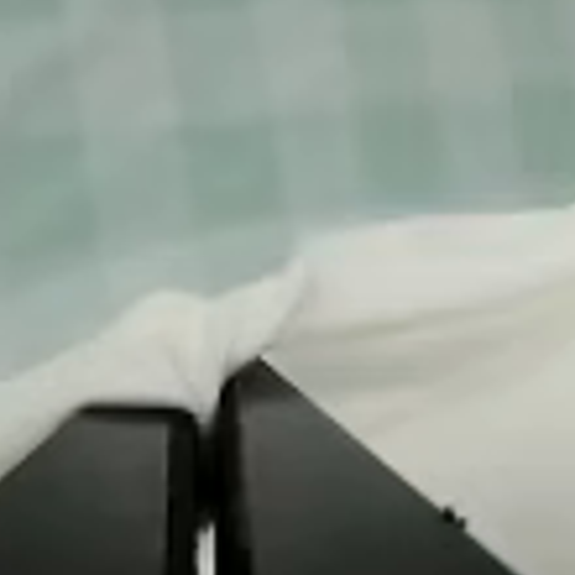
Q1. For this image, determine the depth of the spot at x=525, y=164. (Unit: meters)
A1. approximately 0.531 meters

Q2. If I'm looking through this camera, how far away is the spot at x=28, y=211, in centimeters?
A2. approximately 43.2 centimeters

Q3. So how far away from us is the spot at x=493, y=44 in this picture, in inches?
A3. approximately 20.7 inches

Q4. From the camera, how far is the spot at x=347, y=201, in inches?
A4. approximately 19.4 inches

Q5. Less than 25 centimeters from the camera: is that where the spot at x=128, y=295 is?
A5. no

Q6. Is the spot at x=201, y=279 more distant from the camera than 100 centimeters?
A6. no

